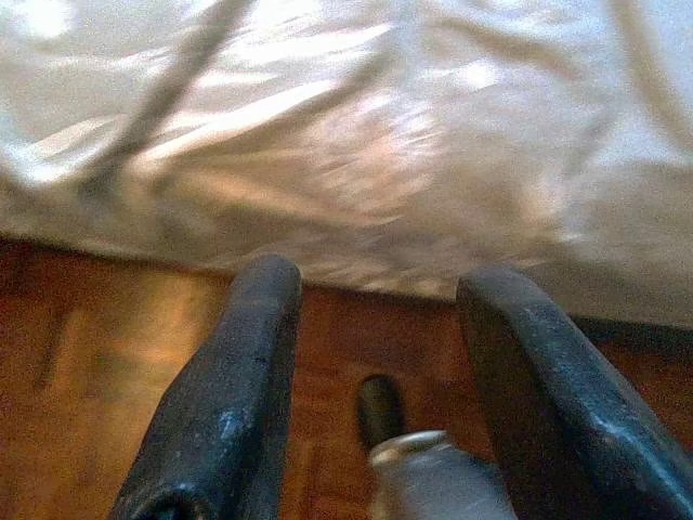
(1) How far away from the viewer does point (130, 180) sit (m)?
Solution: Looks like 0.295 metres.
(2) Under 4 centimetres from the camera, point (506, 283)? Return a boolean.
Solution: False
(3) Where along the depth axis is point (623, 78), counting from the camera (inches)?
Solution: Approximately 11.1 inches.
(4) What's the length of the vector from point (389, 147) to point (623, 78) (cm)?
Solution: Best guess: 16.1 centimetres.
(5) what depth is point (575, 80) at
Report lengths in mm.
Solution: It's about 282 millimetres away.
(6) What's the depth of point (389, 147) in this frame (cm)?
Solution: Around 28.4 centimetres.
